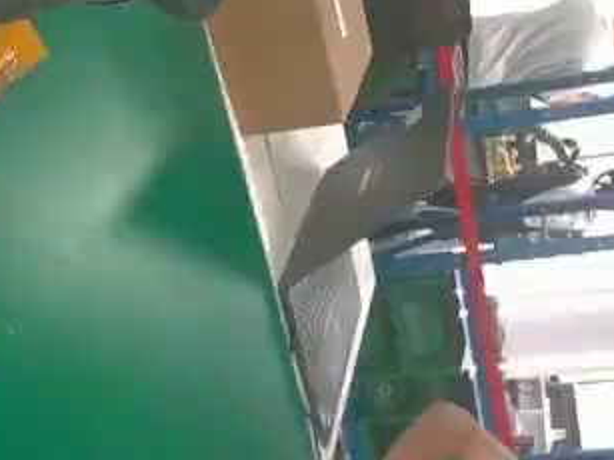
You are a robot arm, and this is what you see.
Query: What's the length of the vector from the surface at (x=317, y=103) to the surface at (x=297, y=101)? A rough figure will do.
Result: 2 centimetres
Query: Estimate how far from the lens the surface at (x=297, y=101) is. A rough figure will do.
Result: 89 centimetres
Query: Work out how far the surface at (x=235, y=67) is from the camera's viewpoint. A rough figure will do.
Result: 88 centimetres
Query: Please report the distance between the lens and the surface at (x=317, y=103). A rough figure will do.
Result: 89 centimetres
Query: Could you estimate how far the surface at (x=245, y=13) is from the camera? A rough figure will do.
Result: 86 centimetres
